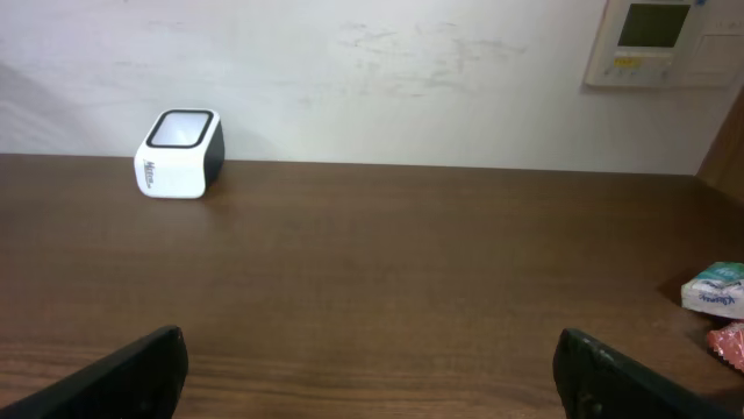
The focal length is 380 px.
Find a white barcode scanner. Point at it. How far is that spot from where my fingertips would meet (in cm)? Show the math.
Where the fingertips would meet: pixel (367, 346), depth ≈ 9.5 cm
White barcode scanner: pixel (179, 157), depth ≈ 48.4 cm
Ahead = object depth − fingertip depth = 48.4 − 9.5 = 38.9 cm
Right of the fingertips ≈ -24.4 cm
Down from the fingertips ≈ -10.0 cm
Straight-line distance = √(ahead² + right² + down²) = √(38.9² + (-24.4)² + (-10.0)²) = 47.0 cm
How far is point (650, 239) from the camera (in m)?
0.461
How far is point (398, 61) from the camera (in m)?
0.559
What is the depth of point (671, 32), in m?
0.524
